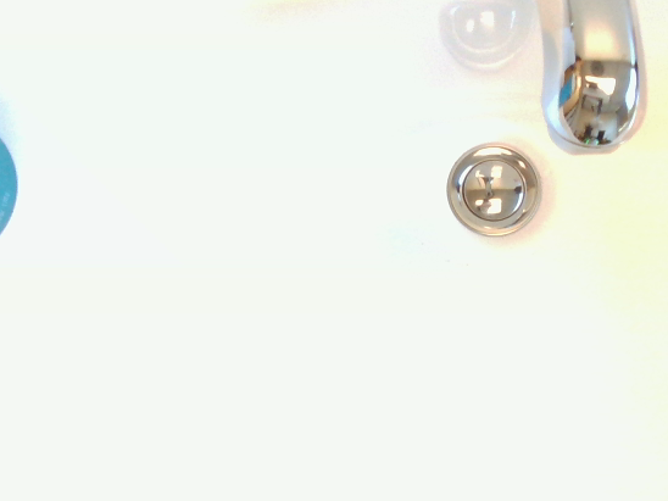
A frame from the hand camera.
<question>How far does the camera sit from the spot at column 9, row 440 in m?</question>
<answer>0.475</answer>
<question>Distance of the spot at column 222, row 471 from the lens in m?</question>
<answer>0.463</answer>
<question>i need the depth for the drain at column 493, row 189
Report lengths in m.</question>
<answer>0.460</answer>
